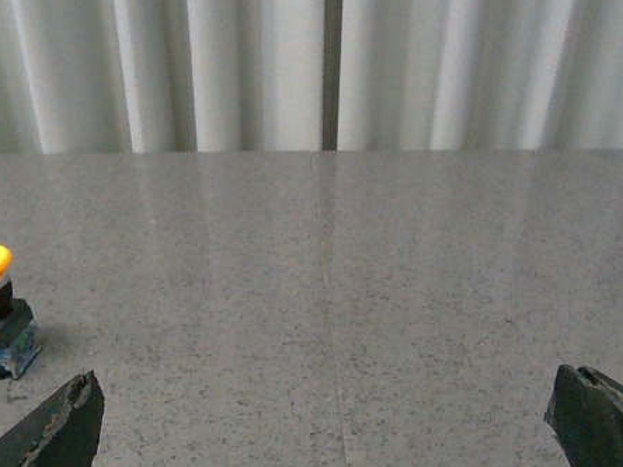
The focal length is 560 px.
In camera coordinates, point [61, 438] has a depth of 0.08 m.
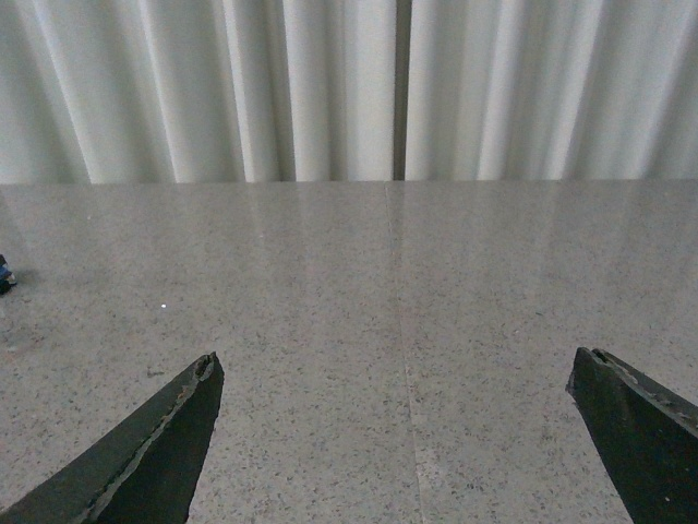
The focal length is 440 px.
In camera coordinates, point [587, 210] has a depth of 0.58 m.
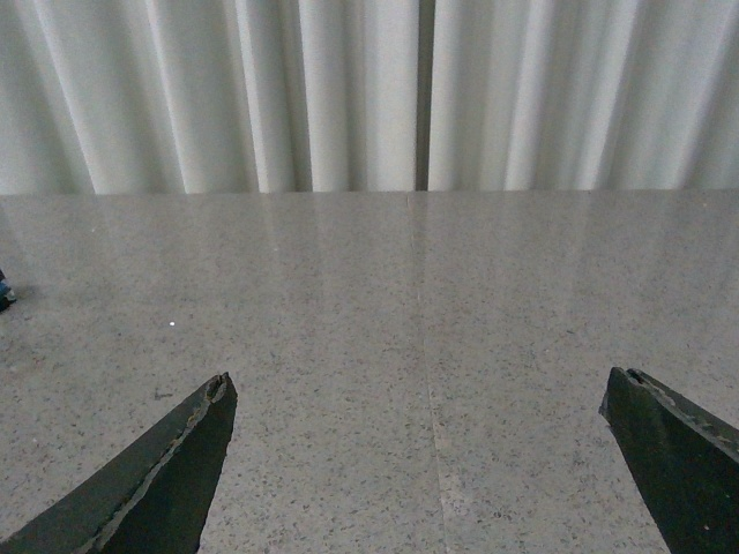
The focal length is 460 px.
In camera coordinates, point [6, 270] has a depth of 0.49 m.
